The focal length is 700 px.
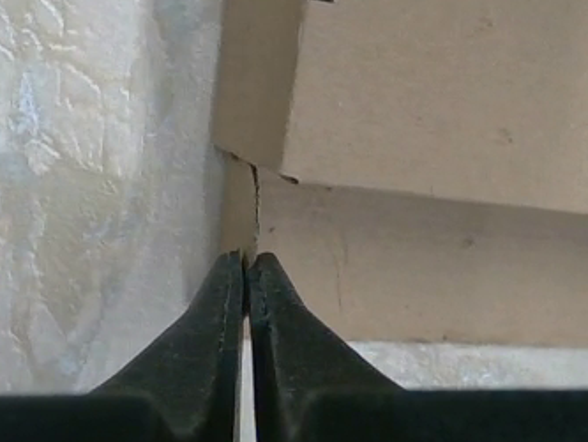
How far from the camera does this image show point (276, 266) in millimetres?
135

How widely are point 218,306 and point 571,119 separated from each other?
79 mm

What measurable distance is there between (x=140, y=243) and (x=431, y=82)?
8.1 centimetres

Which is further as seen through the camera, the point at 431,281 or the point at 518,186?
the point at 431,281

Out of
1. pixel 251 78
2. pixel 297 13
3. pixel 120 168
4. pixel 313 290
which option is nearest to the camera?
pixel 297 13

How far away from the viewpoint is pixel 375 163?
4.97 inches

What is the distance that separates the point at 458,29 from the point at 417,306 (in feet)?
0.30

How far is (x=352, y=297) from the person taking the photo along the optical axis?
189 millimetres

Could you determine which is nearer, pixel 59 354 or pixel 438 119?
pixel 438 119

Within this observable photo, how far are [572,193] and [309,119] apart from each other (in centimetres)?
5.8

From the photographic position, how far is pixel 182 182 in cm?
16.9

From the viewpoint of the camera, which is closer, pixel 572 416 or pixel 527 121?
pixel 572 416

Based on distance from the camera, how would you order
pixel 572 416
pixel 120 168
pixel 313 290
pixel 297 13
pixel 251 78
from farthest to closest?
pixel 313 290
pixel 120 168
pixel 251 78
pixel 297 13
pixel 572 416

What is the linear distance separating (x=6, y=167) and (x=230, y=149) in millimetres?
52

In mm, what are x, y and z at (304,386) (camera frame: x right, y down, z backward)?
(1, 19, -81)

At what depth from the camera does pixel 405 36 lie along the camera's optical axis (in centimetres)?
12.4

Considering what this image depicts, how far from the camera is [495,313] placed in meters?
0.20

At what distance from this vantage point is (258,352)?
0.302ft

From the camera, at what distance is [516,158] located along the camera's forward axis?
135 millimetres

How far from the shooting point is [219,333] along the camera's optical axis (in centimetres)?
9.9

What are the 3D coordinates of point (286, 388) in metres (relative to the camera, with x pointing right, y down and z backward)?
(-0.001, 0.019, -0.079)

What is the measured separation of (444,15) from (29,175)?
0.10 meters

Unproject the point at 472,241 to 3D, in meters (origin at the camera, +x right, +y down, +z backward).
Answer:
(0.049, 0.005, -0.195)
